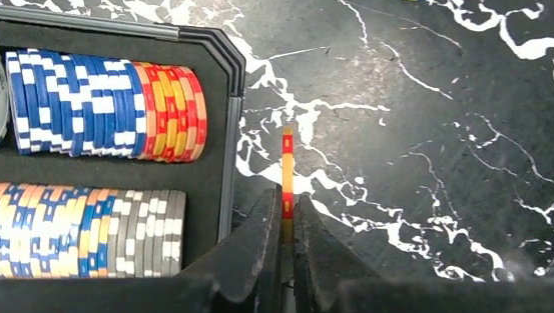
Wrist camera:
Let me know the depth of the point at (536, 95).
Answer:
253mm
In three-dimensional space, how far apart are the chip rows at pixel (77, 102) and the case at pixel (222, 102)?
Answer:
54mm
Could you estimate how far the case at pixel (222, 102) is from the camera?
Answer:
179mm
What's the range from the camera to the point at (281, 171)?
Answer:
240mm
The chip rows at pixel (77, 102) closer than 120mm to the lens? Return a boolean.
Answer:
False
